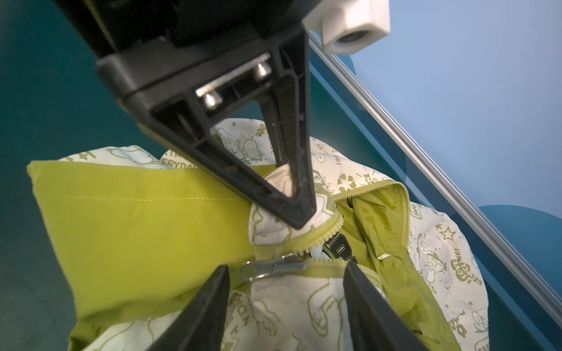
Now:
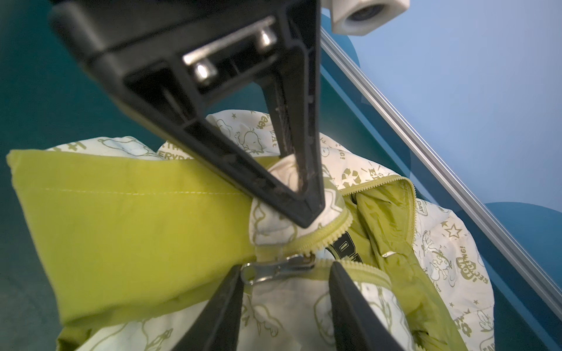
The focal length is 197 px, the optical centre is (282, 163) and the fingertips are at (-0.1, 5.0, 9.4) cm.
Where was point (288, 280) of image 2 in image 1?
[284, 277]
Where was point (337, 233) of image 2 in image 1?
[329, 235]
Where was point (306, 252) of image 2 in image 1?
[299, 251]
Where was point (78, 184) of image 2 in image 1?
[93, 191]
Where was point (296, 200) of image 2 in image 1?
[290, 205]
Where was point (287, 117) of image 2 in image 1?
[281, 131]
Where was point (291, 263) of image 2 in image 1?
[286, 262]
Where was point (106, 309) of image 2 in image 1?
[119, 304]
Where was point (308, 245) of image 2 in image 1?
[302, 245]
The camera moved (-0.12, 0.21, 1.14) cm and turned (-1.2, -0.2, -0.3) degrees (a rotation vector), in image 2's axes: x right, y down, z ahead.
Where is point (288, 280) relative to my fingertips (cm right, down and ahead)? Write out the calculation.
Match in image 1: (284, 277)
Lens distortion: small
Without the rotation = (284, 277) rotated by (1.2, 0.2, 0.3) degrees = (284, 272)
Parallax in y = 272 - 280 = -8 px, too small to triangulate
Depth: about 9.4 cm
Right of the camera: about 0.3 cm
Down from the camera: about 5.3 cm
From the fingertips = (right, down, depth) - fingertips = (0.3, 5.3, 9.4) - (-0.1, 5.0, 9.4) = (0.4, 0.3, 0.0) cm
Would closing now pinch that exact spot? yes
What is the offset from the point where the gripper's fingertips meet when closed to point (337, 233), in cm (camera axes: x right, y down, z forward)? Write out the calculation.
Match in image 1: (329, 235)
Lens distortion: small
Without the rotation = (329, 235) rotated by (1.2, 0.2, 0.3) degrees = (329, 231)
Parallax in x = 329 - 337 = -8 px, too small to triangulate
Depth: about 9.6 cm
Right of the camera: about 2.7 cm
Down from the camera: about 3.2 cm
From the fingertips = (right, down, depth) - fingertips = (2.7, 3.2, 9.6) - (-0.1, 5.0, 9.4) = (2.8, -1.8, 0.2) cm
Would closing now pinch that exact spot? maybe
